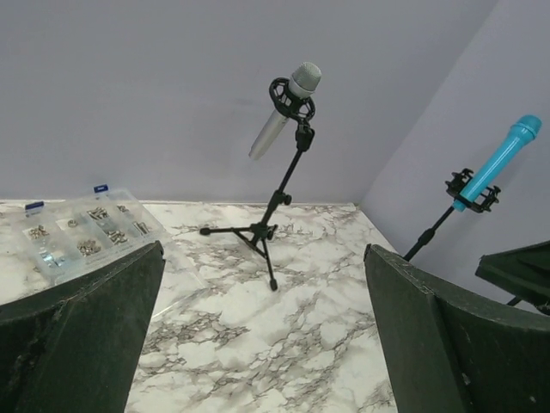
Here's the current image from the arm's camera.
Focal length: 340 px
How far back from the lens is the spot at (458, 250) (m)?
The depth is 0.874 m.

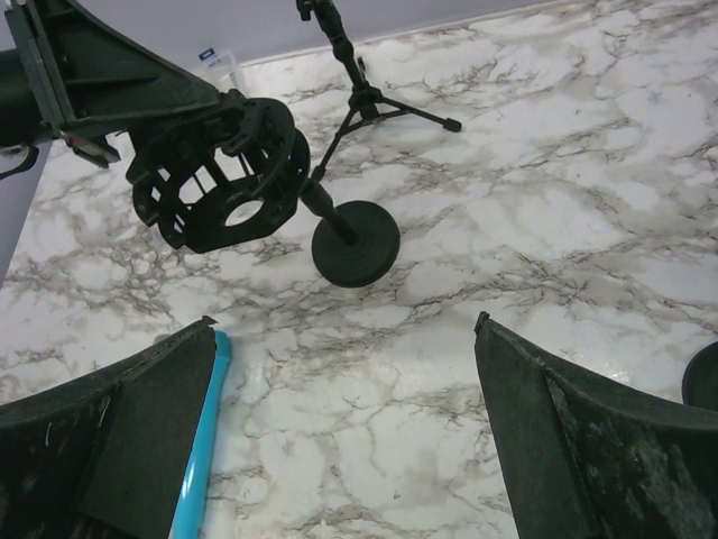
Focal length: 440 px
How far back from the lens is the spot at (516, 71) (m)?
The depth is 0.554 m.

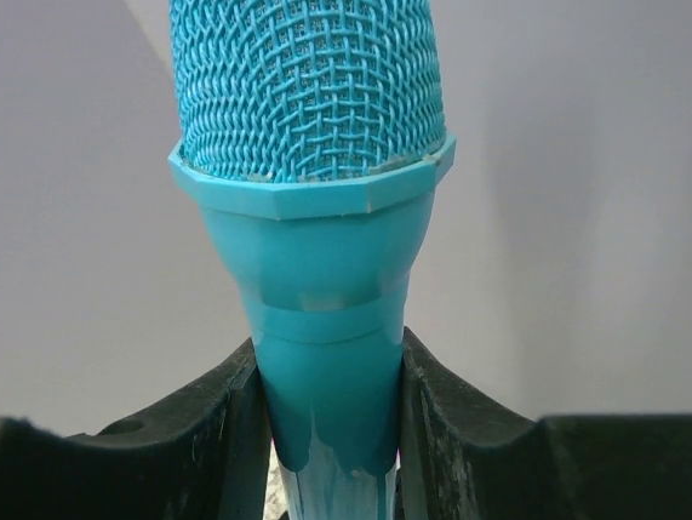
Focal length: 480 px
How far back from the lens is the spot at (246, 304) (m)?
The depth is 0.099 m.

